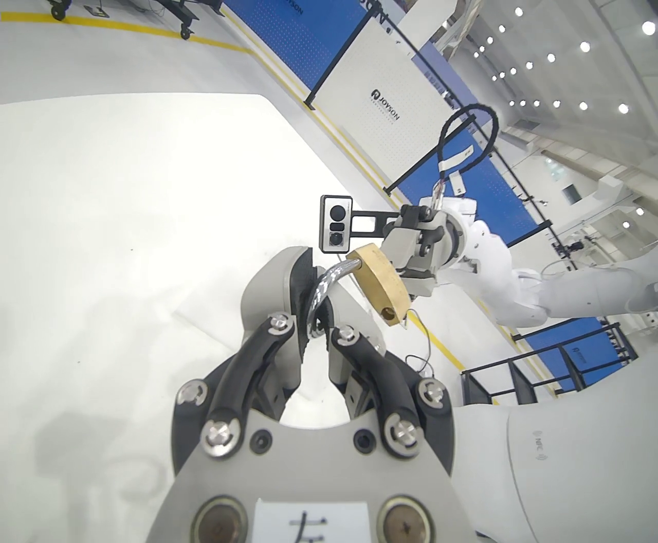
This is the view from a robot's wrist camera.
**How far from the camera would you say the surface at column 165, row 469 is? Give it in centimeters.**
19.2 centimeters from the camera.

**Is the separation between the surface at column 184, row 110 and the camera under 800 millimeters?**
yes

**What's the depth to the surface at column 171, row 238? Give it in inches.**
11.4 inches, roughly.

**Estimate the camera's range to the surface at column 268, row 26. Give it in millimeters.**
About 2468 millimeters from the camera.

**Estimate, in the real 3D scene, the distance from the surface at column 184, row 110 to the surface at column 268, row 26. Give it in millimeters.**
About 3134 millimeters.

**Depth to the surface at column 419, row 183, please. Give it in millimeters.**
It's about 2936 millimeters away.

